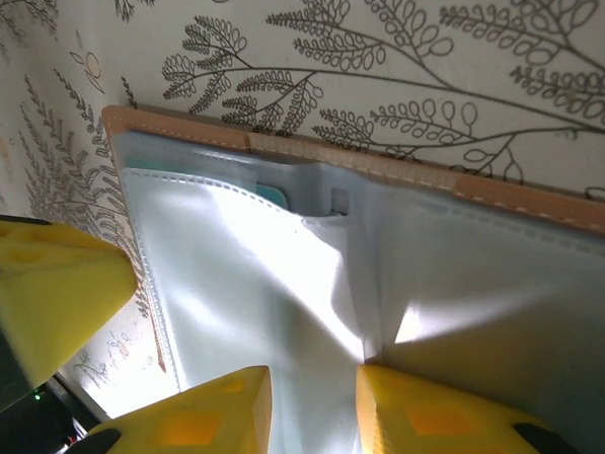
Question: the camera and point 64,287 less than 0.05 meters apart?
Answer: Nope.

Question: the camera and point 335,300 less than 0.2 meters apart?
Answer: Yep.

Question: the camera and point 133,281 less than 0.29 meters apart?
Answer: Yep.

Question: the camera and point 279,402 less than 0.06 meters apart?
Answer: Nope.

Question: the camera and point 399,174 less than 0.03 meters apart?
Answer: Nope.

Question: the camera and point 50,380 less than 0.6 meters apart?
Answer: Yep.

